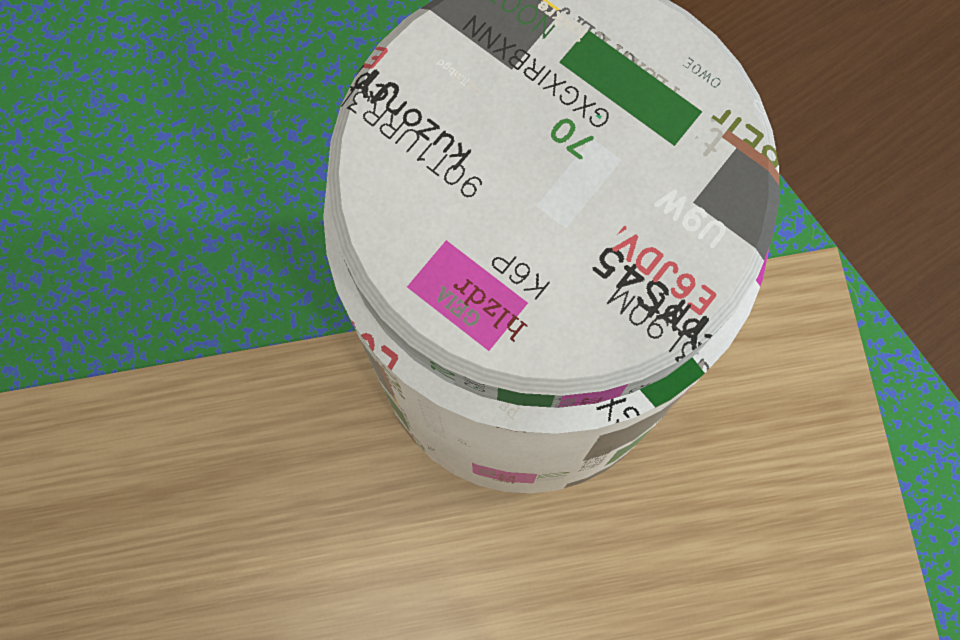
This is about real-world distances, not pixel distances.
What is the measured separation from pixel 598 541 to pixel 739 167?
139 millimetres

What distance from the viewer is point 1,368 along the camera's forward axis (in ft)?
0.991

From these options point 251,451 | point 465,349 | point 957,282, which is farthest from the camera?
point 957,282

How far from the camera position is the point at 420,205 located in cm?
17.4

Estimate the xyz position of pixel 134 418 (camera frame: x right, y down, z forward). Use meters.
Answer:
(-0.087, 0.025, 0.298)

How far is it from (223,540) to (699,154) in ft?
0.554

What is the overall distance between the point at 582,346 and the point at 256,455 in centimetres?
14.8

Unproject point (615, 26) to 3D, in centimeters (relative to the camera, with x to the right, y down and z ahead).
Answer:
(2.1, -4.5, 18.0)

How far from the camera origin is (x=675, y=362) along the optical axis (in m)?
0.170

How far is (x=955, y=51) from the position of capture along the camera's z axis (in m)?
1.241

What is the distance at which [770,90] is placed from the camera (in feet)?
4.039

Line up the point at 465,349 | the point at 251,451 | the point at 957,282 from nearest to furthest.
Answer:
the point at 465,349 → the point at 251,451 → the point at 957,282

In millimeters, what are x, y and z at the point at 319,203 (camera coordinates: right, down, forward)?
(-42, -31, 312)

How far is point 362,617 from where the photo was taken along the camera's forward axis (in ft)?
0.939

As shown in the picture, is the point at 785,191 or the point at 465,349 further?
the point at 785,191

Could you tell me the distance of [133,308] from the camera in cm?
30.6

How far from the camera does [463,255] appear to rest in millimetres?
172

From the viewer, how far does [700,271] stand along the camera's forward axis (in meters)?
0.171

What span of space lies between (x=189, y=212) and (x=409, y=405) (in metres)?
0.124

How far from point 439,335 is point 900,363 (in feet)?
0.571

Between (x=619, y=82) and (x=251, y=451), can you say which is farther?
(x=251, y=451)
